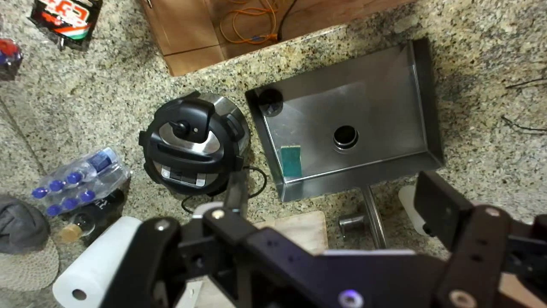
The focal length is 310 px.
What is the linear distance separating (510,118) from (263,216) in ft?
2.582

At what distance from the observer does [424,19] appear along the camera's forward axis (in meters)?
0.803

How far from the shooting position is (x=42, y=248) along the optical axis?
1033 millimetres

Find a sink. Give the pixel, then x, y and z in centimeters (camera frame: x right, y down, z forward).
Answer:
(384, 106), at (36.5, -16.1, 105.3)

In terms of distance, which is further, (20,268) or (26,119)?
(20,268)

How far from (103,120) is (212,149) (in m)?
0.483

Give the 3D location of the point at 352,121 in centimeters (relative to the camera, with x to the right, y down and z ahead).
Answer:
(26.5, -11.5, 108.1)

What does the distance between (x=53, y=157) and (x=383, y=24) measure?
1.084m

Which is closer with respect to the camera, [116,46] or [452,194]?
[452,194]

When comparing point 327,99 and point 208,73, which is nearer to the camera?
point 208,73

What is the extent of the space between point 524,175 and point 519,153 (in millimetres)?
78

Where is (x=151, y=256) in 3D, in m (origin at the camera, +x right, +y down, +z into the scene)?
(-0.036, 0.029, 0.091)

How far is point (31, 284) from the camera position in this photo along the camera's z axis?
1.103m

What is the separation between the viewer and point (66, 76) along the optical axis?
0.938 m

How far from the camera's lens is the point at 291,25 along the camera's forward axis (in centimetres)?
161.1

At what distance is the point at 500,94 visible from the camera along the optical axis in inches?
33.70

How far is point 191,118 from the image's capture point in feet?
2.287

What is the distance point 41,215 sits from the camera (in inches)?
38.23
